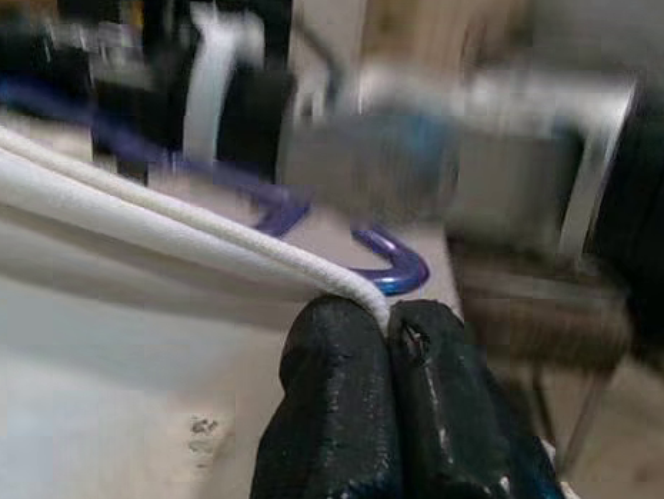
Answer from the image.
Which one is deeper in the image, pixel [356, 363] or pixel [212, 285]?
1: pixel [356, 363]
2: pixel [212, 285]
2
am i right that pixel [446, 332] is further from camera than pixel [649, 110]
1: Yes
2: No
2
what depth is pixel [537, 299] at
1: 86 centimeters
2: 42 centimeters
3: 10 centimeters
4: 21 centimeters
1
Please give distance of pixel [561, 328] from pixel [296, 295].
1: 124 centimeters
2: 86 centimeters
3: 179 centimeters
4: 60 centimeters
2
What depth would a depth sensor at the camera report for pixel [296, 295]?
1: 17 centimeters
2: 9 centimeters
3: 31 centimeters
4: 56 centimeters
2
